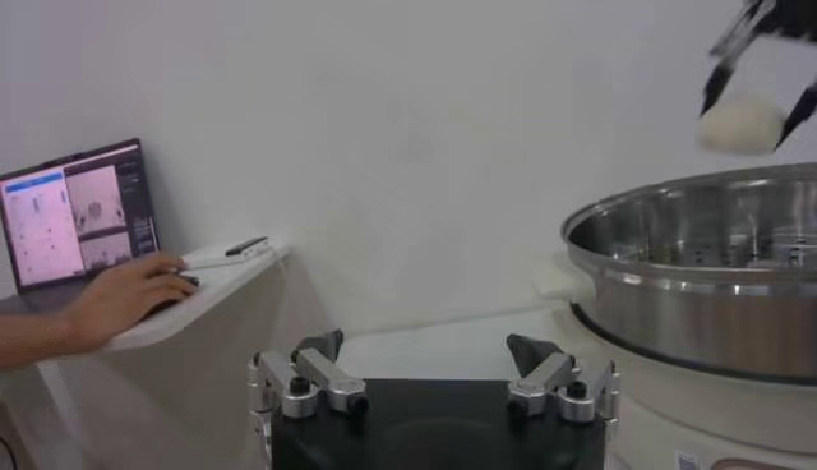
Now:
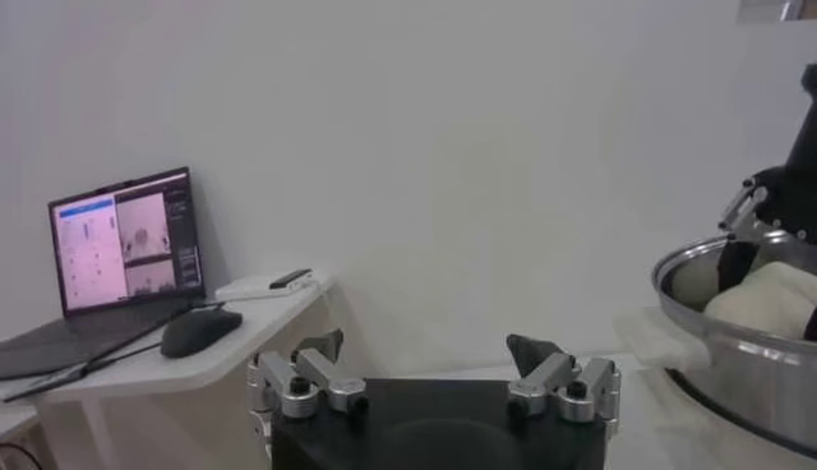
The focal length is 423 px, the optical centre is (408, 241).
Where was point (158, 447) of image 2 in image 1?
[127, 416]
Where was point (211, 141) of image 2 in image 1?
[160, 111]
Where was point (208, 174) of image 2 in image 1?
[161, 144]
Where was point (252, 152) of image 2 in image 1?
[203, 122]
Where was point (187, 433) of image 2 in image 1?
[154, 401]
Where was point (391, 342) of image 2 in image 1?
[347, 304]
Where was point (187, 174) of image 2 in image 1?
[138, 145]
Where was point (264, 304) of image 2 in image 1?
[220, 270]
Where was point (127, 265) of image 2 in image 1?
[81, 238]
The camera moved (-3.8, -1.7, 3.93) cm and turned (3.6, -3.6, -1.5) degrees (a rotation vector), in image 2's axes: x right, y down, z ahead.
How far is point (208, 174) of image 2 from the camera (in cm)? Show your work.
Same point in image 1: (161, 144)
Lens distortion: small
Without the rotation = (161, 144) rotated by (-3.6, 3.6, 1.5) degrees = (200, 169)
Parallax in x = 200 - 208 = -8 px, too small to triangulate
Depth ≈ 83.2 cm
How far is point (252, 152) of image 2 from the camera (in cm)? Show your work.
Same point in image 1: (203, 122)
Lens distortion: small
Without the rotation = (203, 122) rotated by (-3.6, 3.6, 1.5) degrees = (240, 148)
Parallax in x = 240 - 252 = -12 px
Pixels from centre = 240 - 408 = -168 px
Depth = (focal length × move right - pixels from centre × move ahead) / parallax = (423 × (-3.8) - (-168) × 3.93) / (-12) = (-1607.4 - (-660.24)) / (-12) = -947.16 / (-12) = 78.9 cm
